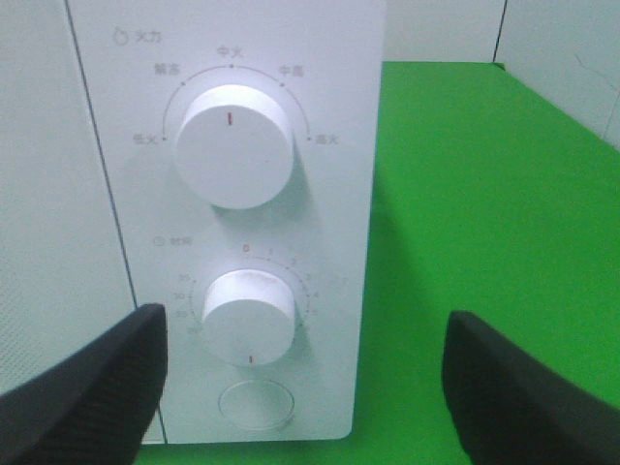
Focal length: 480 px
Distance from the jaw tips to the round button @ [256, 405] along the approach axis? Approx. 8.7 cm.
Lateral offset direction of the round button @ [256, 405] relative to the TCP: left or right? For the round button @ [256, 405], it's left.
